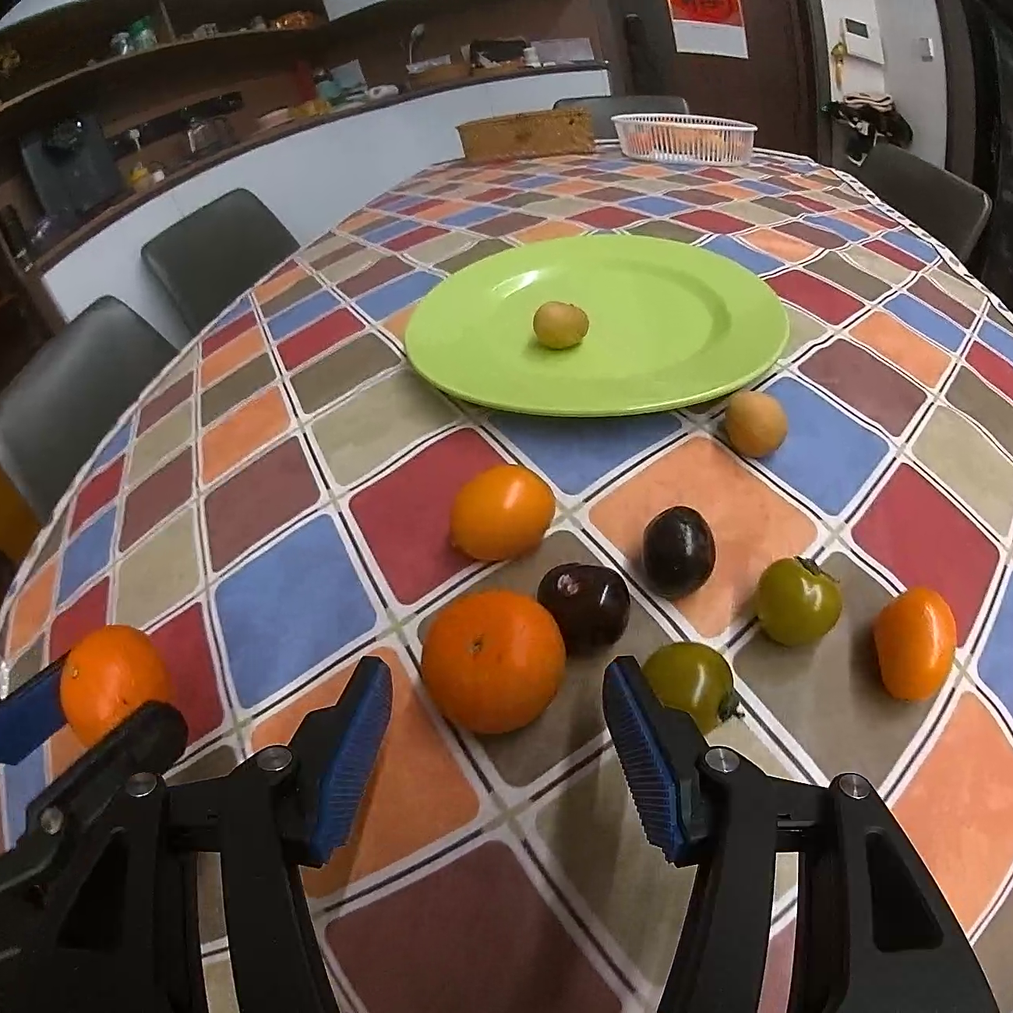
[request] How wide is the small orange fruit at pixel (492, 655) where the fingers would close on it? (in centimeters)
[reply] 3.7 centimeters.
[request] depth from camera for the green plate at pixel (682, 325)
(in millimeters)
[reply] 230 millimeters.
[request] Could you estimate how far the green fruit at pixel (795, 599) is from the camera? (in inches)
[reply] 4.6 inches.
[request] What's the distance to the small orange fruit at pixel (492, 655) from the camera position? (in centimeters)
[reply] 11.5 centimeters.
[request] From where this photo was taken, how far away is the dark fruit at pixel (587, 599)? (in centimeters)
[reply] 12.9 centimeters.
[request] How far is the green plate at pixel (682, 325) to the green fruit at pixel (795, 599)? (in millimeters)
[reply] 176 millimeters.
